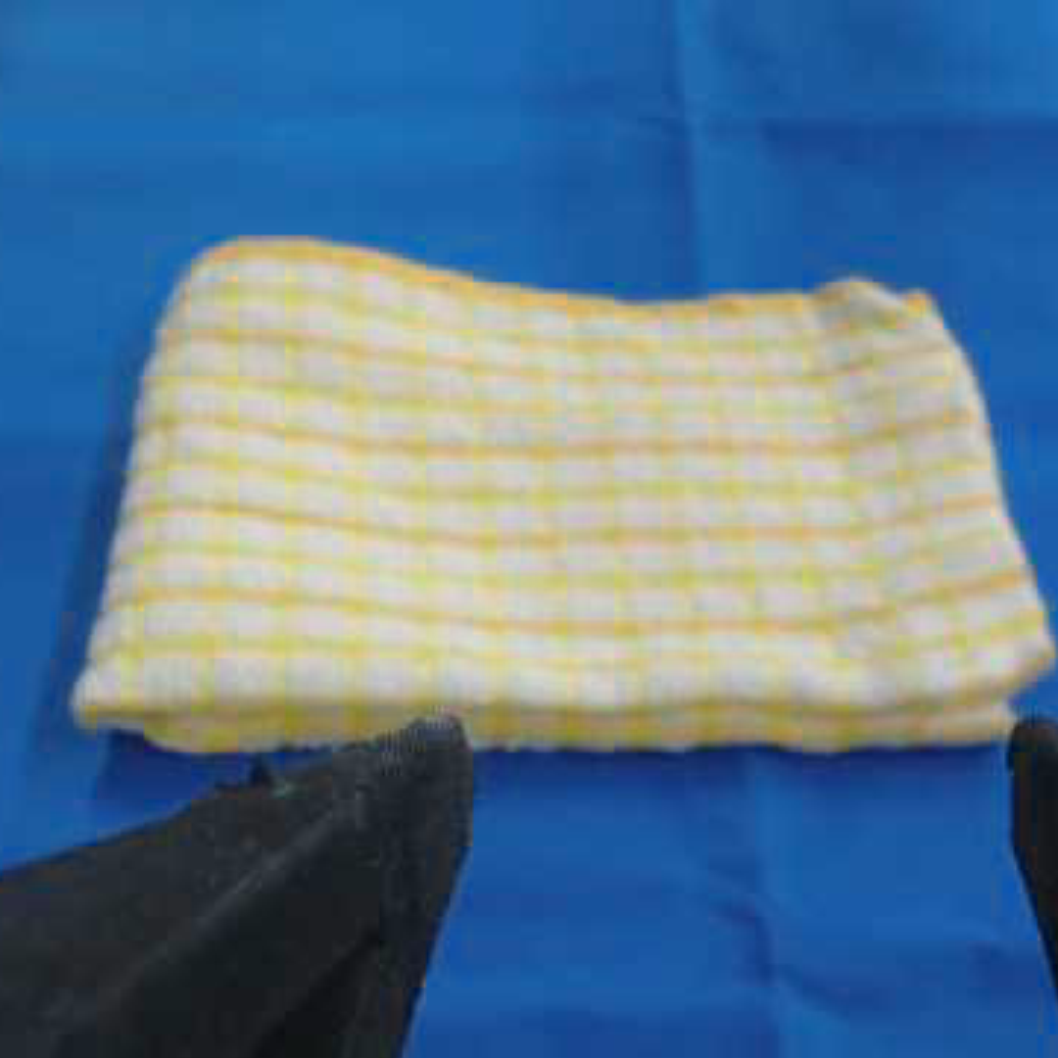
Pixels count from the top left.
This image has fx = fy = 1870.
the cloth at (536, 515) how wide
Answer in a sentence.
=> That'd be about 0.18 metres.
From this vantage point, how far off is the cloth at (536, 515)? Tell me briefly.
=> Looks like 0.40 metres.
